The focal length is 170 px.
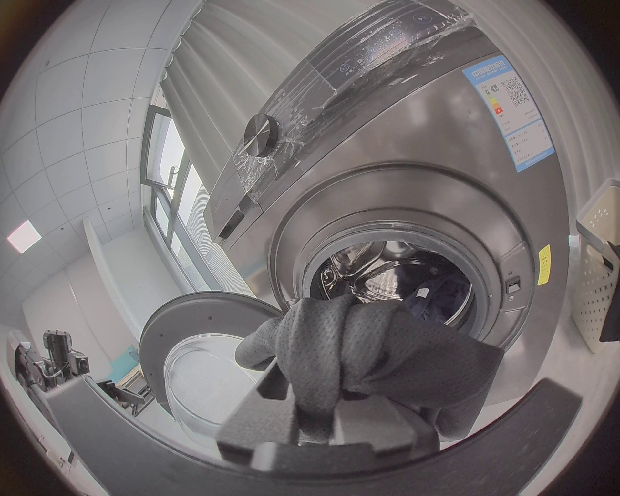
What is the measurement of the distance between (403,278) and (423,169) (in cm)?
45.9

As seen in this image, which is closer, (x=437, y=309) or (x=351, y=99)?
(x=351, y=99)

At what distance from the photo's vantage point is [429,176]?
13.9 cm

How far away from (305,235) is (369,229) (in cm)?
9.9

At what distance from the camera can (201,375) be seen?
10.23 inches

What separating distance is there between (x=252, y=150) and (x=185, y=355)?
414 millimetres

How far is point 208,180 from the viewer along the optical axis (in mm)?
1073

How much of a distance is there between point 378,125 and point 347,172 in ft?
0.196

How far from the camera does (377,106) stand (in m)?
0.127

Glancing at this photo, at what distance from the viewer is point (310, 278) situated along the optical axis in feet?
0.938

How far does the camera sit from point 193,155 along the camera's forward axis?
1.045 metres

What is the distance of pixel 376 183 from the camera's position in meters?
0.171

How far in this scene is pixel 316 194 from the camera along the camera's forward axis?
0.689 ft

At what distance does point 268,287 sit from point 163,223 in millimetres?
3460

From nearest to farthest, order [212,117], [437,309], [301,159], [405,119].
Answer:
[405,119], [301,159], [437,309], [212,117]

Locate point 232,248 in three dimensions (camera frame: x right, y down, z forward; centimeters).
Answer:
(-18.2, 0.3, 36.8)

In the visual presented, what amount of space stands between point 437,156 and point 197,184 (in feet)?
7.265

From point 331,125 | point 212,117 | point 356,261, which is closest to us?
point 331,125

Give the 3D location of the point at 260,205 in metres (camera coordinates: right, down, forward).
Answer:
(-0.081, -0.067, 0.258)

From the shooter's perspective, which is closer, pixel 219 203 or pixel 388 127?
pixel 388 127

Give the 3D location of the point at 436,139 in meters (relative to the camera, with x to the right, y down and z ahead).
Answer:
(0.118, -0.102, 0.117)

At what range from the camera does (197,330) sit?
283mm

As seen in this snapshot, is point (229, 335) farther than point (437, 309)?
No
